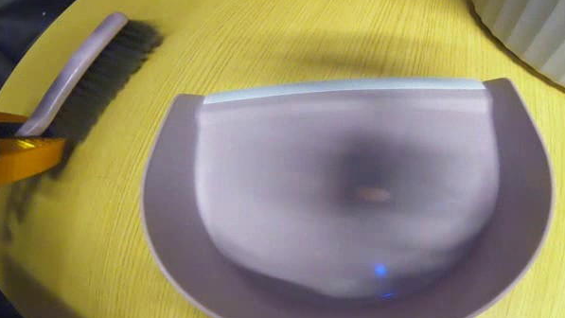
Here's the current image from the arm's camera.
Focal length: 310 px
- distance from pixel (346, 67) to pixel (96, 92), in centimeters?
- 21.9 centimeters
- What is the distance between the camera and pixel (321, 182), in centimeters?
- 15.9 centimeters
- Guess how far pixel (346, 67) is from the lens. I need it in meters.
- 0.196 meters
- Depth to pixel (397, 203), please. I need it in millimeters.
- 144 millimeters
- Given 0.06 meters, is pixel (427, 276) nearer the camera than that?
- no
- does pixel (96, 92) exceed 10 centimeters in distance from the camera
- yes
